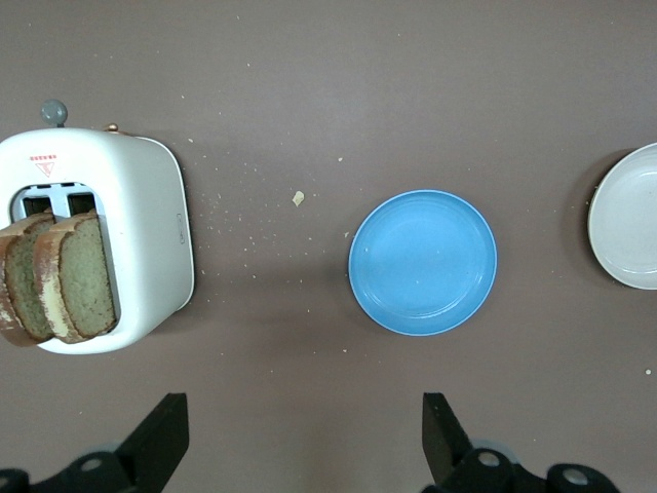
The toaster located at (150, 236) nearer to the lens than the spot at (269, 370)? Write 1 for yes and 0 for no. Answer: 1
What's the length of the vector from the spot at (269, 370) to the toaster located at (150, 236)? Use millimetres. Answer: 269 millimetres.
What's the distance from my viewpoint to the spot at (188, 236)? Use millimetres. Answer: 520 millimetres.
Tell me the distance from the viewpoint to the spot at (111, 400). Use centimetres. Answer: 57.9 centimetres.
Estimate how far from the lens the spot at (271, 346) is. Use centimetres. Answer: 57.0 centimetres.
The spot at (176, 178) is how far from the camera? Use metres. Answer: 0.494 metres.
